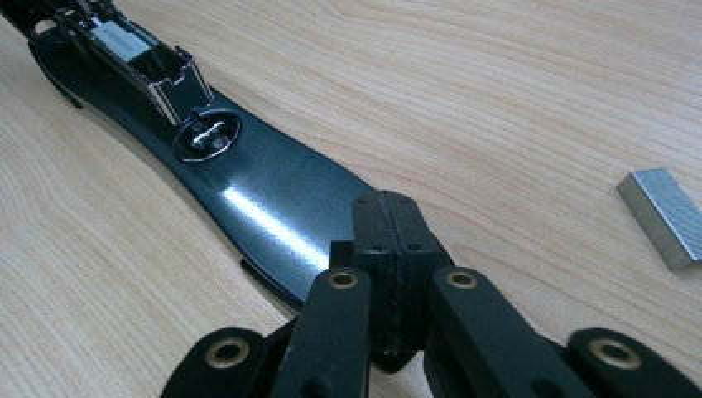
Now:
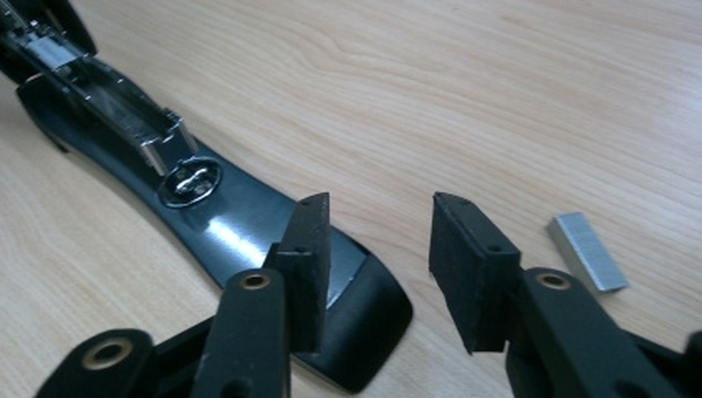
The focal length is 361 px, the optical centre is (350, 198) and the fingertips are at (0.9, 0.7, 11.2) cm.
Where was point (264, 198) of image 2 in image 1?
[288, 153]
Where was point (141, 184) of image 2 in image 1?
[154, 139]
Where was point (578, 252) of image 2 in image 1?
[662, 215]
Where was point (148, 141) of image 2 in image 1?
[156, 82]
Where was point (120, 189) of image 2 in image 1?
[132, 145]
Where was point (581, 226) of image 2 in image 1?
[663, 185]
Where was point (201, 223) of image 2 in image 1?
[219, 180]
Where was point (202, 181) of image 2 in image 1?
[220, 135]
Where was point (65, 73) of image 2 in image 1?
[71, 16]
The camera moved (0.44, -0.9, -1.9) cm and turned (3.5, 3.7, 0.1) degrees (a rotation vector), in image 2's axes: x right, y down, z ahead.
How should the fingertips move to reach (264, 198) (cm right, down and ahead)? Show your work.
In image 1: (288, 153)
Lens distortion: small
With the camera's turn undone = (288, 153) rotated by (-3.5, -3.7, -0.1) degrees = (264, 175)
Parallax in y = 175 − 198 = -23 px
Pixels from centre = 175 − 198 = -23 px
Depth = (focal length × move down − pixels from centre × move ahead) ÷ parallax = (361 × (-0.9) − (-23) × (-1.9)) ÷ (-23) = (-324.9 − 43.7) ÷ (-23) = -368.6 ÷ (-23) = 16.0 cm
Right of the camera = (x − centre x) × depth ÷ focal length = (264 − 350) × 16.0 ÷ 361 = -3.8 cm
Down from the camera = (y − centre y) × depth ÷ focal length = (198 − 198) × 16.0 ÷ 361 = 0.0 cm
Offset = (right, down, depth) − fingertips = (-3.8, 0.0, 16.0) − (0.9, 0.7, 11.2) = (-4.7, -0.7, 4.8) cm
Is that point where the fingertips would close? no
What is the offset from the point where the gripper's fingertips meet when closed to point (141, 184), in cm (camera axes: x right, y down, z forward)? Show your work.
In image 1: (154, 139)
Lens distortion: small
With the camera's turn undone = (154, 139) rotated by (-3.5, -3.7, -0.1) degrees = (124, 160)
Parallax in y = 160 − 184 = -24 px
Pixels from centre = 160 − 198 = -38 px
Depth = (focal length × move down − pixels from centre × move ahead) ÷ parallax = (361 × (-0.9) − (-38) × (-1.9)) ÷ (-24) = (-324.9 − 72.2) ÷ (-24) = -397.1 ÷ (-24) = 16.5 cm
Right of the camera = (x − centre x) × depth ÷ focal length = (141 − 350) × 16.5 ÷ 361 = -9.6 cm
Down from the camera = (y − centre y) × depth ÷ focal length = (184 − 198) × 16.5 ÷ 361 = -0.6 cm
Offset = (right, down, depth) − fingertips = (-9.6, -0.6, 16.5) − (0.9, 0.7, 11.2) = (-10.5, -1.3, 5.3) cm
Is that point where the fingertips would close? no
